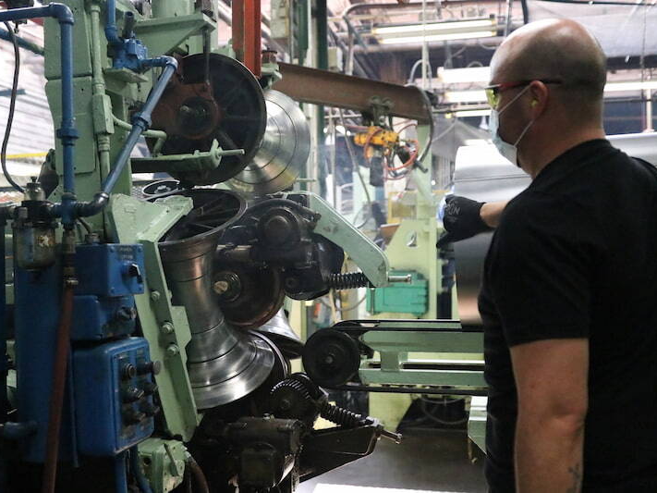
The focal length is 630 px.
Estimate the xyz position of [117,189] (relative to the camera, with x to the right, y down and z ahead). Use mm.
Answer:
(-723, -197, 2168)

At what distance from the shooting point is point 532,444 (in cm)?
104

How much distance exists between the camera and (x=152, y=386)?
6.42 ft

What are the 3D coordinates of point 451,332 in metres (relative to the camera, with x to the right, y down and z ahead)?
(0.47, 0.33, 2.41)

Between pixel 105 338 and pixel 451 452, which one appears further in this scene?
pixel 451 452

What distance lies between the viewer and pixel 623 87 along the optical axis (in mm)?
7111

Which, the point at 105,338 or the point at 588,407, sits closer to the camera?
the point at 588,407

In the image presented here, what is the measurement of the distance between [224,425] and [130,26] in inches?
58.7

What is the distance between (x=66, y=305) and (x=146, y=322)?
393mm

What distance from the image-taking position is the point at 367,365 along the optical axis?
2699 millimetres

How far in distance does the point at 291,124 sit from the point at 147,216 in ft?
3.70

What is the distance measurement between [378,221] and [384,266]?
215 inches

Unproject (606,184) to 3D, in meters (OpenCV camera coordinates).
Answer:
(0.48, -0.11, 1.09)

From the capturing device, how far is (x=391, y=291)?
5.53 metres

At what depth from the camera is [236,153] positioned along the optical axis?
2469 millimetres

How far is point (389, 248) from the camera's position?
573cm

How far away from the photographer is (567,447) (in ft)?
3.40

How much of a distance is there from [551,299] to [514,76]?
1.49 ft

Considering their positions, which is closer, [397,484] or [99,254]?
[99,254]

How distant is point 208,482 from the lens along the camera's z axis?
249cm

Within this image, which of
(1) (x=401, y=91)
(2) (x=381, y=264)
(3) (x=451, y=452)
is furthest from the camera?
(3) (x=451, y=452)

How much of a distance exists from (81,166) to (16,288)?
1.46 feet

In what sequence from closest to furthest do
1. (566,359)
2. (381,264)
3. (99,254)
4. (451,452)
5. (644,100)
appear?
(566,359)
(99,254)
(381,264)
(451,452)
(644,100)
